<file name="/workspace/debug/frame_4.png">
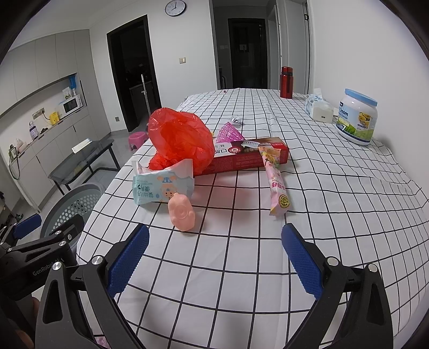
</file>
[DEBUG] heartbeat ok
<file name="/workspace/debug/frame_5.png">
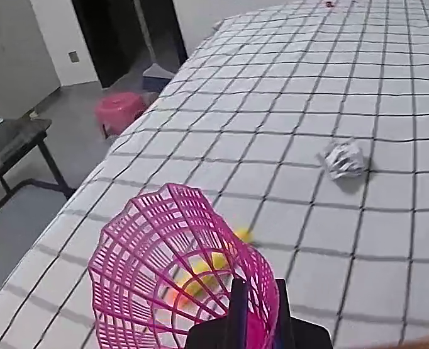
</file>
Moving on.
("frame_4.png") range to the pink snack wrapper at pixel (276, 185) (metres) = 0.22
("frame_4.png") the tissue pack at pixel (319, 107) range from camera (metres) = 0.47
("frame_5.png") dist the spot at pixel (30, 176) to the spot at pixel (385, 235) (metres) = 2.17
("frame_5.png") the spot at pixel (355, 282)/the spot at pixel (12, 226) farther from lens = spot at pixel (12, 226)
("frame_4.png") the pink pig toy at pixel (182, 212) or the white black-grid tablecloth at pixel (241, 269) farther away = pink pig toy
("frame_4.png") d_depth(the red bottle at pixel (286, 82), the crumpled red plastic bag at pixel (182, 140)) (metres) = 0.52
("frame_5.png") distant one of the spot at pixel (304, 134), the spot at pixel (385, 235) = spot at pixel (304, 134)
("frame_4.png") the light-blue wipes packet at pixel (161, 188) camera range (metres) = 0.23
